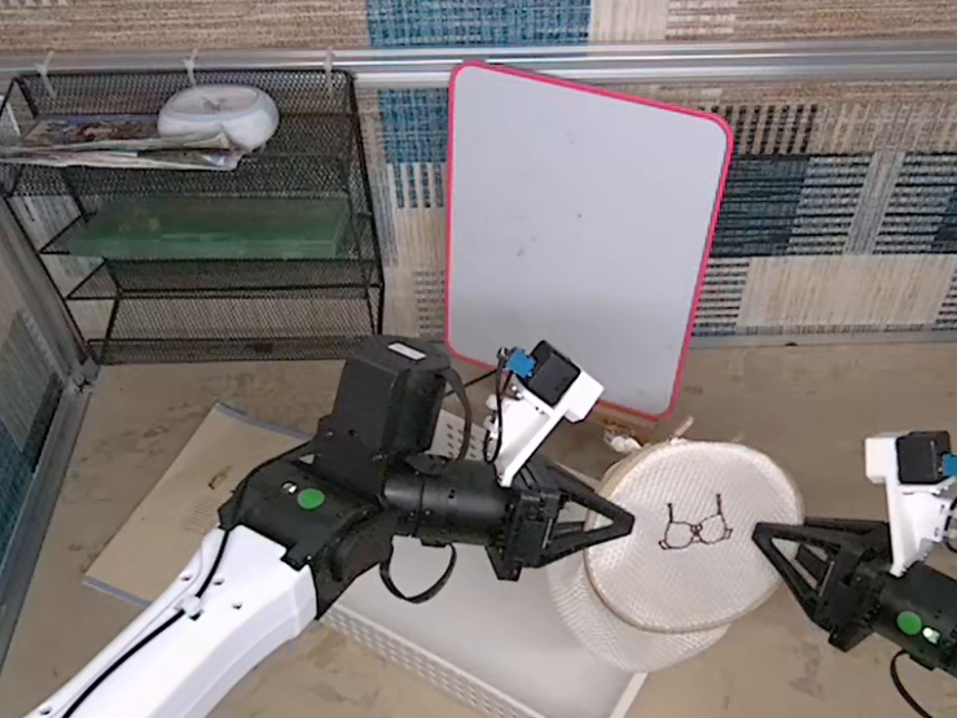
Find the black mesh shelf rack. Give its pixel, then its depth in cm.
(185, 224), 99.8 cm
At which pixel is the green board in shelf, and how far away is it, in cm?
(113, 228), 100.5 cm
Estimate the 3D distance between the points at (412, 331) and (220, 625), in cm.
78.6
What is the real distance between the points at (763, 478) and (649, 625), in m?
0.14
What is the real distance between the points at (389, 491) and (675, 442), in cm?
21.1
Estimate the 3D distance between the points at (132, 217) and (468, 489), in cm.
56.9
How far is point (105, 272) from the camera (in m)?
1.15
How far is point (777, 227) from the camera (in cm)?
114.9
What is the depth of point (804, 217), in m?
1.14
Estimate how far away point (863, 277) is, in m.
1.21
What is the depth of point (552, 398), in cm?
63.3
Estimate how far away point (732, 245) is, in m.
1.17
